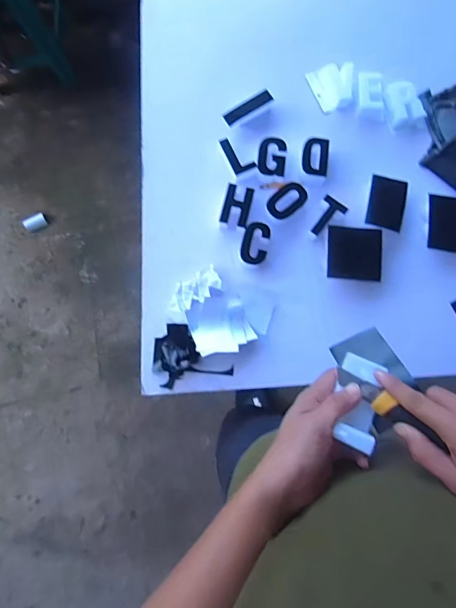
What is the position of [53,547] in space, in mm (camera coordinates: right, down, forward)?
(-545, 733, 1416)

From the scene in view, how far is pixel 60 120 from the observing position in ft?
5.317

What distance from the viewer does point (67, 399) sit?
1.462 metres

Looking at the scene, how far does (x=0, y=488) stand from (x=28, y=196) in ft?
3.321

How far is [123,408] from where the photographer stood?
145.1 centimetres

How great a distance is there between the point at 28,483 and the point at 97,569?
335 millimetres

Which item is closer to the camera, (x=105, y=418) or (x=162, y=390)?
(x=162, y=390)

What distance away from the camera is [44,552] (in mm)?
1413

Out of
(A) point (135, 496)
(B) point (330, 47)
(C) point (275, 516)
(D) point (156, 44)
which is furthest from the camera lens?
(A) point (135, 496)

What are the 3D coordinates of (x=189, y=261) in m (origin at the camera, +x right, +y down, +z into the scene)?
(-0.075, -0.088, 0.769)

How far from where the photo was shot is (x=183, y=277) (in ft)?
2.501

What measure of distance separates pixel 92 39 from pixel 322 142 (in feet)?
4.419

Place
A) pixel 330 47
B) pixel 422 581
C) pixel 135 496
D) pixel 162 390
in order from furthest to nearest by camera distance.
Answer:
1. pixel 135 496
2. pixel 330 47
3. pixel 162 390
4. pixel 422 581

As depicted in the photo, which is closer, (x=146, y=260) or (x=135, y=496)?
(x=146, y=260)

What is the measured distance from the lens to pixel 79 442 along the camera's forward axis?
4.736ft

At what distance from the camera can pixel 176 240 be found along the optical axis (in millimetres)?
777

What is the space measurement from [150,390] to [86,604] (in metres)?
1.019

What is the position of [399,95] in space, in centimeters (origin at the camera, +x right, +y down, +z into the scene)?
(35.8, -43.8, 77.4)

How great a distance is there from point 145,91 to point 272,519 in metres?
0.785

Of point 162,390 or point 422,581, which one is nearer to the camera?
point 422,581

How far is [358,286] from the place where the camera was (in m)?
0.773

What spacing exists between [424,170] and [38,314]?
1325 millimetres

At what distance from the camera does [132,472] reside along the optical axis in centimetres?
141.5
